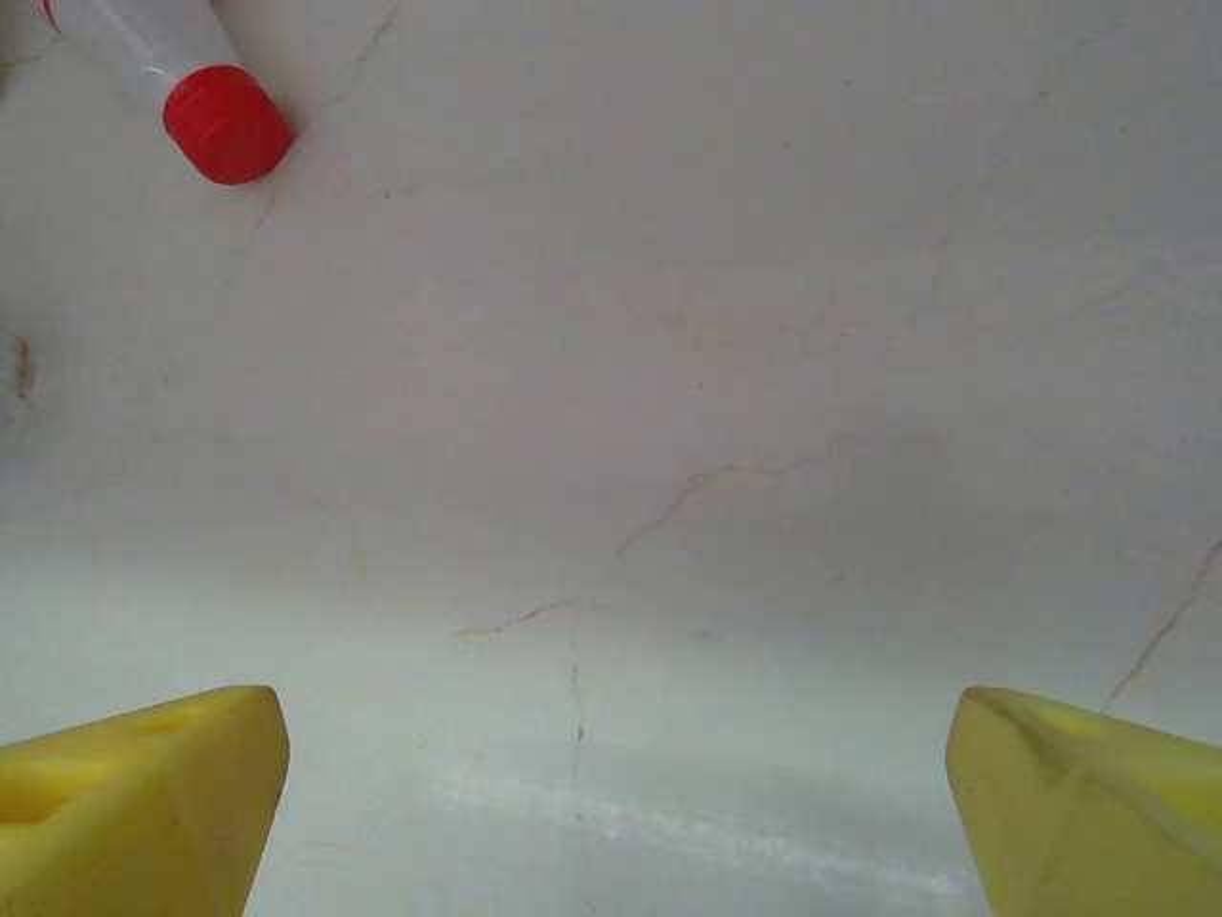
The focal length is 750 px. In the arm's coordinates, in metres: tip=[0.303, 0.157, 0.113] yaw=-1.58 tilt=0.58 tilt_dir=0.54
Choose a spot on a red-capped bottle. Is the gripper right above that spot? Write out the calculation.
Red-capped bottle: at (203, 98)
Where the gripper would land: (744, 600)
Gap right in the picture ≈ -0.147 m
Gap up in the picture ≈ 0.137 m
Picture right, in the arm's axes = (cos(yaw), sin(yaw)) = (cos(-1.58), sin(-1.58)) = (-0.009, -1.000)
Picture up, in the arm's axes = (-sin(yaw), cos(yaw)) = (1.000, -0.009)
Move = gap right × picture right + gap up × picture up = -0.147 × (-0.009, -1.000) + 0.137 × (1.000, -0.009) = (0.138, 0.146) m
New position = tip + move = (0.303, 0.157) + (0.138, 0.146) = (0.441, 0.303) m
Length of the move = √(0.138² + 0.146²) = 0.201 m
Lined up (within 0.02 m)? 0.201 ≥ 0.02, so no
